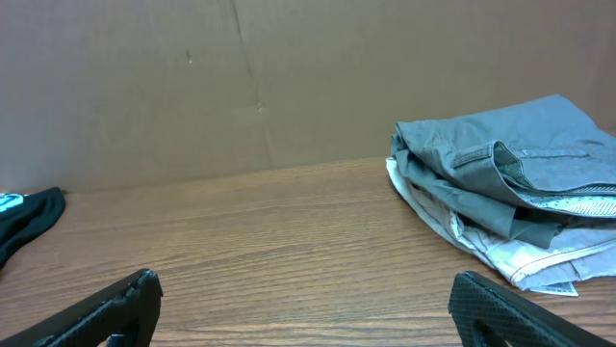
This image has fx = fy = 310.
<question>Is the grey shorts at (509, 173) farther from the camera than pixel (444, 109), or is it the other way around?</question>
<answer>pixel (444, 109)</answer>
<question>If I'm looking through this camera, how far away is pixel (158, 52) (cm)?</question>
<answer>54.9 cm</answer>
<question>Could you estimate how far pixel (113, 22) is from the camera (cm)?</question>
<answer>52.7 cm</answer>
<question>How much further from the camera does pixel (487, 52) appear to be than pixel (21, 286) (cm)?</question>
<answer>11.1 cm</answer>
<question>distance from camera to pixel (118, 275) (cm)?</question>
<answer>41.5 cm</answer>
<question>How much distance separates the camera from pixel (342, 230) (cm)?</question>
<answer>42.7 cm</answer>
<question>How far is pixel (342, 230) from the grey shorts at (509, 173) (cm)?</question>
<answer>21.0 cm</answer>
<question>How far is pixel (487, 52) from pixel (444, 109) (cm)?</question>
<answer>11.5 cm</answer>
